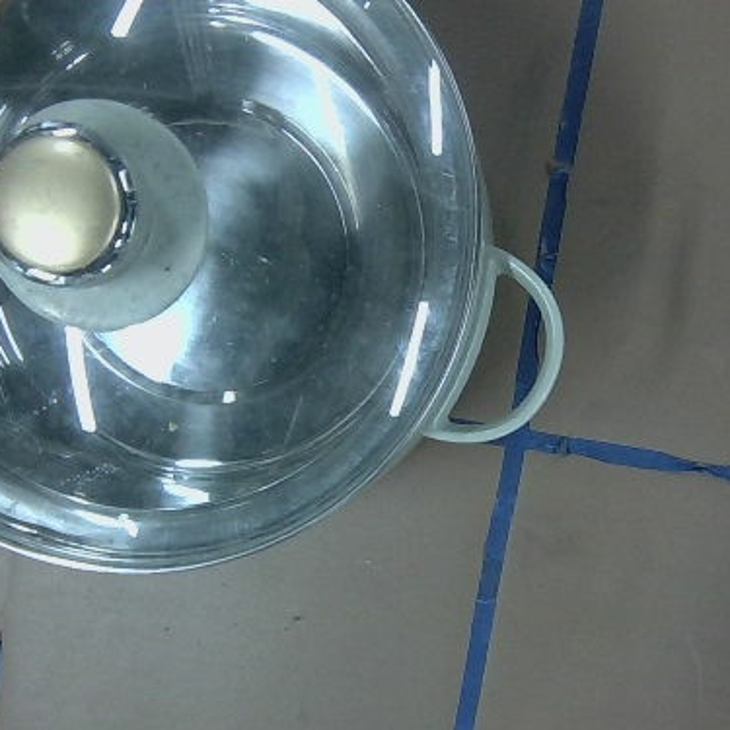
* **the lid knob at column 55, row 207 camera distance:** 24.5 cm
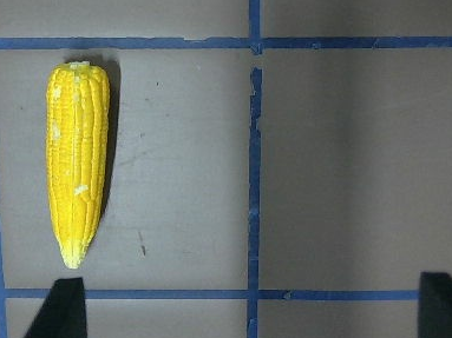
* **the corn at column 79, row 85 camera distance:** 43.7 cm
